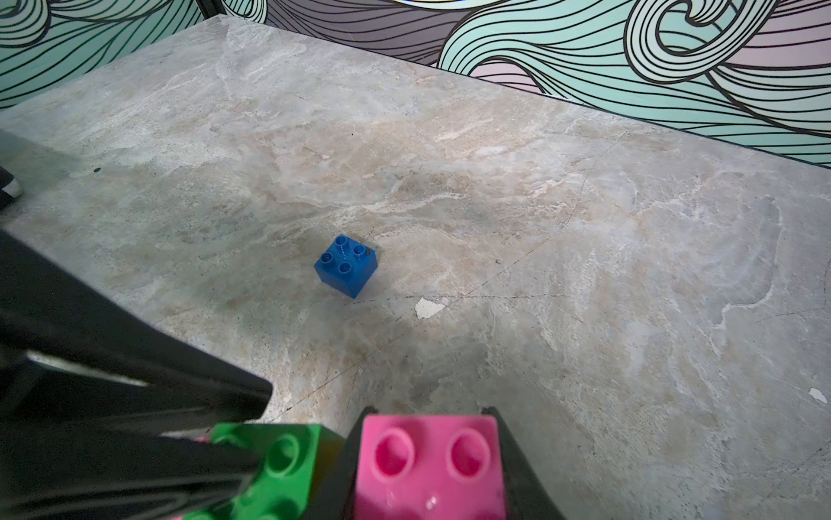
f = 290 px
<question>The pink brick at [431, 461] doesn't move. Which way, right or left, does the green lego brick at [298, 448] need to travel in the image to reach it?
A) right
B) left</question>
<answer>A</answer>
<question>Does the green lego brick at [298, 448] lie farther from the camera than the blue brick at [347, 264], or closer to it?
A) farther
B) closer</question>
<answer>B</answer>
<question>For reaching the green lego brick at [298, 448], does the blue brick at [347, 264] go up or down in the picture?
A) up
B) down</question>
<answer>B</answer>
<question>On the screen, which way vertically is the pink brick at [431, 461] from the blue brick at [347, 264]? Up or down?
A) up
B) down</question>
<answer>B</answer>
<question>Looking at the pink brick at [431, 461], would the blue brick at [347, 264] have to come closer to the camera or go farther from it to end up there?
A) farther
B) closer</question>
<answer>B</answer>
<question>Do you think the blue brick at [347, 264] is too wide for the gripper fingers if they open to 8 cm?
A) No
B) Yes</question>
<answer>A</answer>
